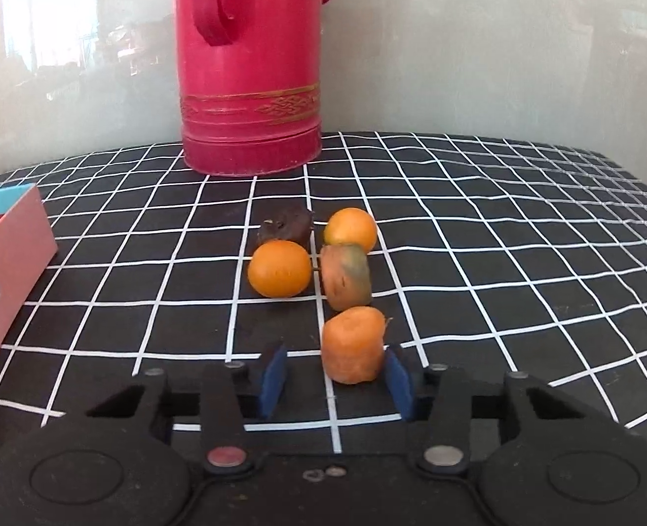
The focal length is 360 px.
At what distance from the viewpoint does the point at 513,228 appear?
0.260m

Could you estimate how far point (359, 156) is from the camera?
360mm

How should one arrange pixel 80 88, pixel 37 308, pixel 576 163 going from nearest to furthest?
pixel 37 308 → pixel 80 88 → pixel 576 163

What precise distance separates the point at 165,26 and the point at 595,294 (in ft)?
1.637

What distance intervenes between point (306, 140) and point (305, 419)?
0.265m

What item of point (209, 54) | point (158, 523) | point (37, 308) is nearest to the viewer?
point (158, 523)

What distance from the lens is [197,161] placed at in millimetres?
324

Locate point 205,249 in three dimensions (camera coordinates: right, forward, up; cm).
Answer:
(-7.7, 23.0, 0.9)

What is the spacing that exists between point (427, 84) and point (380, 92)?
0.062 meters

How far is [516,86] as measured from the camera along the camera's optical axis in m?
0.419

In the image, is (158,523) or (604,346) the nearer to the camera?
(158,523)

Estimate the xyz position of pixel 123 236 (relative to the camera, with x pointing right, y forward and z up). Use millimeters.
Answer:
(-147, 241, 19)

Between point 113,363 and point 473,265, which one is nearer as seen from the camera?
point 113,363

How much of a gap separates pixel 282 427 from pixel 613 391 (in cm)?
16.6

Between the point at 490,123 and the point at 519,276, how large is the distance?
32.9 centimetres

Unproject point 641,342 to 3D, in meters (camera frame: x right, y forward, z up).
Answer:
(0.196, 0.159, -0.049)

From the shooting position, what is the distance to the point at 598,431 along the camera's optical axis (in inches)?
2.03

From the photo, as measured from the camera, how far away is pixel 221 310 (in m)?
0.187

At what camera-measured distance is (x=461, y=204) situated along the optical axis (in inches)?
11.26

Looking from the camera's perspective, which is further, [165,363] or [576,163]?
[576,163]

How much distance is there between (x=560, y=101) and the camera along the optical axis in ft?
1.415

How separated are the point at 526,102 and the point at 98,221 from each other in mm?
541

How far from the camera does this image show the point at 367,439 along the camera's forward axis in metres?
0.131
